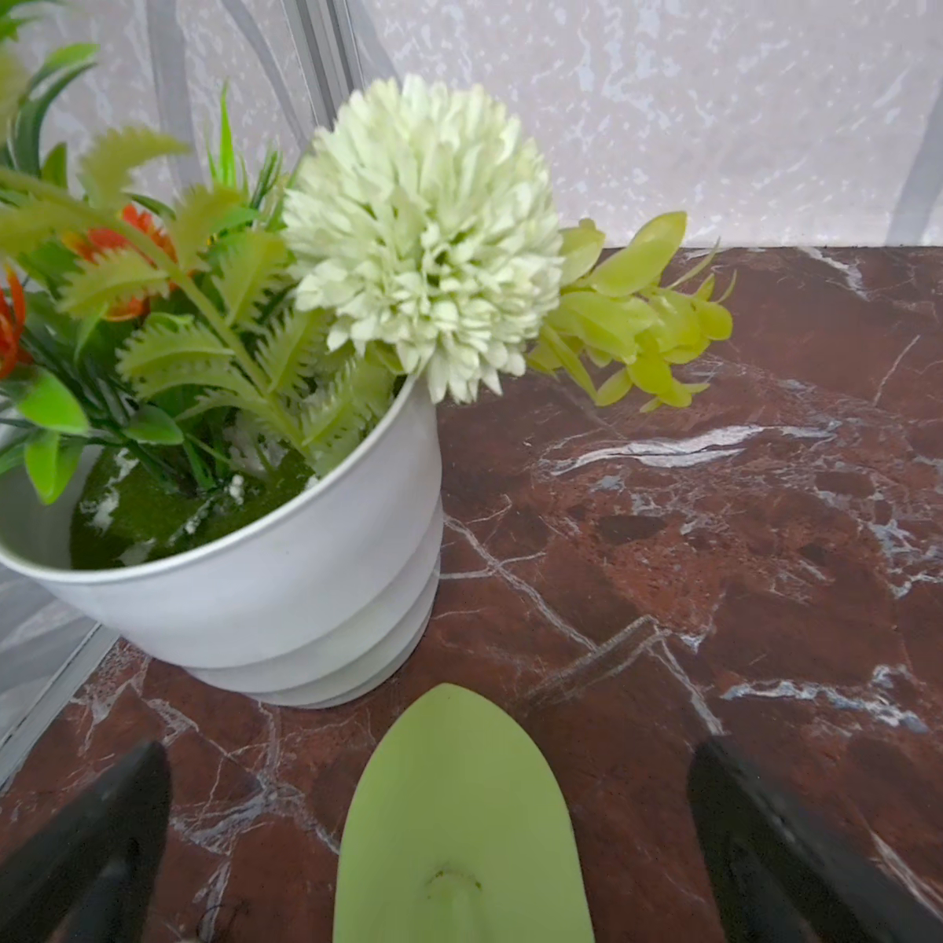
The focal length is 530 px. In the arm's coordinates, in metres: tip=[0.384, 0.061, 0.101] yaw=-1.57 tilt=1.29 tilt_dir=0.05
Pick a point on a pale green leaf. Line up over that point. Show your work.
Pale green leaf: pixel (460, 823)
Going straight down, the gripper lands at: (480, 887)
Gap right in the picture: about -0.005 m
Gap up in the picture: about 0.016 m
Picture right, in the arm's axes = (cos(yaw), sin(yaw)) = (cos(-1.57), sin(-1.57)) = (0.001, -1.000)
Picture up, in the arm's axes = (-sin(yaw), cos(yaw)) = (1.000, 0.001)
Move = gap right * picture right + gap up * picture up = -0.005 * (0.001, -1.000) + 0.016 * (1.000, 0.001) = (0.016, 0.005) m
Target = tip + move = (0.384, 0.061) + (0.016, 0.005) = (0.400, 0.066) m
Length of the move = sqrt(0.016^2 + 0.005^2) = 0.017 m
Lined up already (within 0.02 m)? 0.017 < 0.02, so yes
